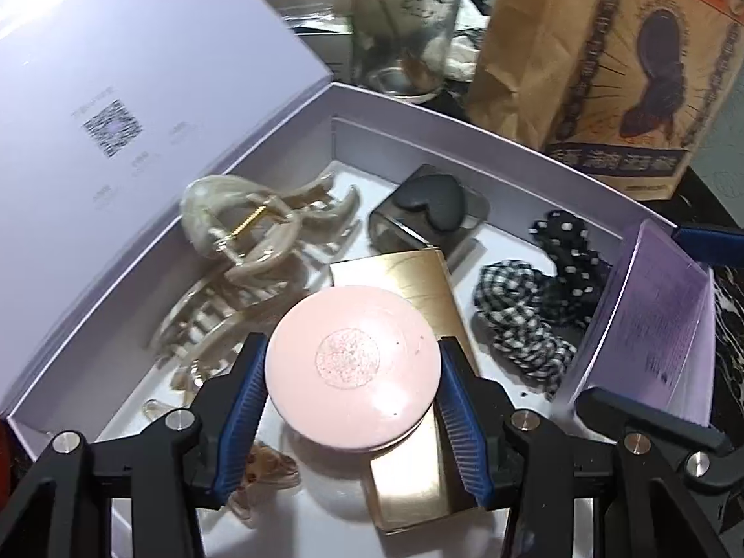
How wide must the gripper open to fit around the round pink compact? I need it in cm. 4.8
distance from camera to the round pink compact? I need it in cm. 10.3
